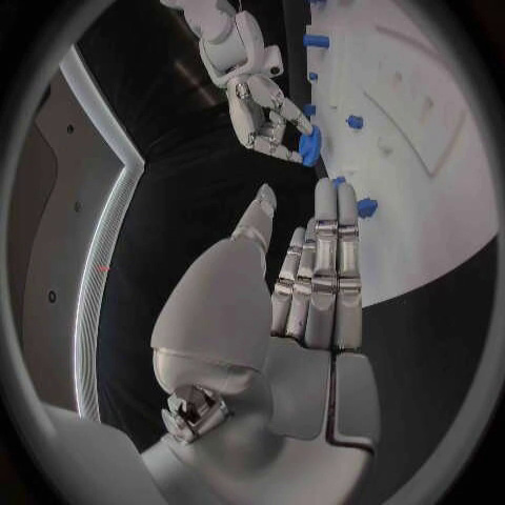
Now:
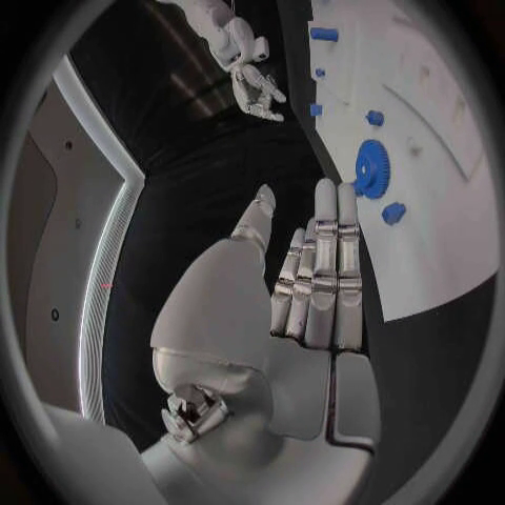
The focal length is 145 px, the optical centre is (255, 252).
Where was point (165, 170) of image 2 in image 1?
[165, 158]
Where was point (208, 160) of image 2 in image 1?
[208, 150]
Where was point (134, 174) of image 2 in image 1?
[133, 159]
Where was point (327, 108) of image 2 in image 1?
[319, 110]
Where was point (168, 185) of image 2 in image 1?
[168, 172]
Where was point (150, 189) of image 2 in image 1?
[150, 176]
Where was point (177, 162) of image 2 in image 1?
[177, 150]
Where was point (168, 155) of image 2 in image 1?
[169, 142]
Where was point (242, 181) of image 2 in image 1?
[240, 172]
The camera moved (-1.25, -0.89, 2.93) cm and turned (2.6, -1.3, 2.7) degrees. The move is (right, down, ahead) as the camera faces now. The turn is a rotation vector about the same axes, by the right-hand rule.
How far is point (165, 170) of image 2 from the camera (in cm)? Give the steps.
Match in image 1: (165, 158)
Lens distortion: too large to triangulate
Depth: about 145.9 cm
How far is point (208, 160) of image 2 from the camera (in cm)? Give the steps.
Match in image 1: (208, 150)
Lens distortion: too large to triangulate
Depth: about 121.6 cm
